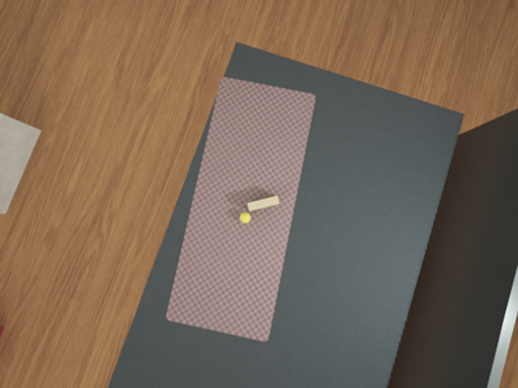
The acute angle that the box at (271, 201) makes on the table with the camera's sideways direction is 14 deg.
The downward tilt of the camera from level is 84 deg.
